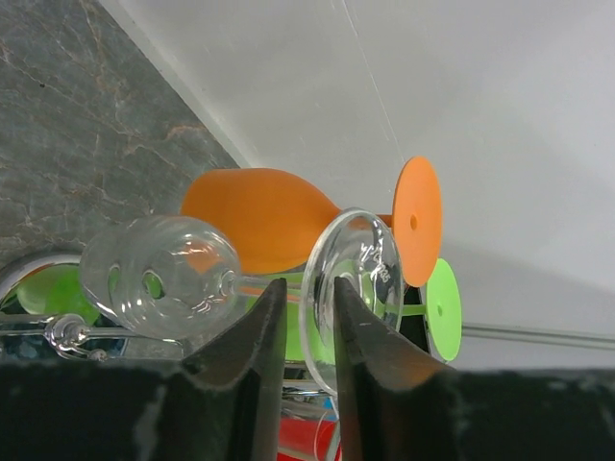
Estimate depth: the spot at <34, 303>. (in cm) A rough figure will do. Somewhere near 36 cm.
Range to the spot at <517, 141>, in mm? Depth: 516 mm.
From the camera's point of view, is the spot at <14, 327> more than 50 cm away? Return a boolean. False
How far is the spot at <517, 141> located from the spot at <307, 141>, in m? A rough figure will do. Approximately 0.28 m.
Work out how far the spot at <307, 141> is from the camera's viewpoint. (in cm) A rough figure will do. I'd say 61 cm.
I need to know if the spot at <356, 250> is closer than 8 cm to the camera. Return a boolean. False
